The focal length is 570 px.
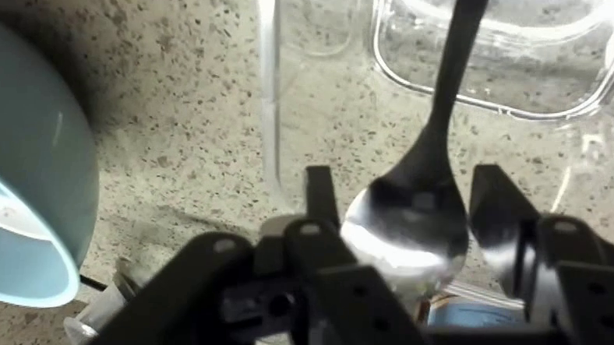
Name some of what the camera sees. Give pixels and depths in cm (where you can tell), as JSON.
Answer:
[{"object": "light blue bowl", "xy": [4, 93], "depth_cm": 23.7}, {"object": "transparent bowl", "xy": [497, 109]}, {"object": "spoon", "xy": [464, 39]}]

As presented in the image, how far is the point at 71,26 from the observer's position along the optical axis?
0.963ft

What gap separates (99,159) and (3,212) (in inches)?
2.70

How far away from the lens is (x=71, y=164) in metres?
0.274

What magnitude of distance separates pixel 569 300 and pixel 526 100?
0.158 meters

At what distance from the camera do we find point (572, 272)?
0.344 ft

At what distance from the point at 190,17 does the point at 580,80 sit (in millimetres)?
170

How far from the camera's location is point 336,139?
297 millimetres

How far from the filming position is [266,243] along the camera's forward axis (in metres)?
0.128

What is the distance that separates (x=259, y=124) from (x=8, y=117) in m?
0.122

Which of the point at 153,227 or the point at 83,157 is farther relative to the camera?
the point at 153,227

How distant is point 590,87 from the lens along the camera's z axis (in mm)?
225

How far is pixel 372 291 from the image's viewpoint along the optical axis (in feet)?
0.322

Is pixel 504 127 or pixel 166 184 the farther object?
pixel 166 184

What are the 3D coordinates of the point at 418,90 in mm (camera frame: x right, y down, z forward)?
(50, -37, 254)

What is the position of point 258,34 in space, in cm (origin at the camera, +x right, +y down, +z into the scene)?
(-2.2, -6.3, 25.8)

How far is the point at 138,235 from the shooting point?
1.523 feet
